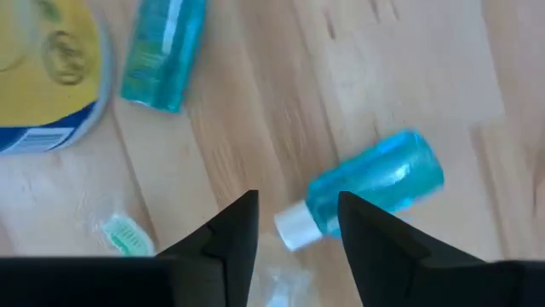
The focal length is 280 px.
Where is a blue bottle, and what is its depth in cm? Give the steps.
Location: (392, 175)
Edges: (282, 237), (433, 152)
Span in the image = √((433 − 282)² + (237 − 152)²) = 173 px
Real span ≈ 9.2 cm
Depth = focal length × real span / span in the image = 280 × 9.2 / 173 = 14.9 cm
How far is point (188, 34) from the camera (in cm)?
14.6
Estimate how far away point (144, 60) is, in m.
0.144
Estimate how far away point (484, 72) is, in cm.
15.4
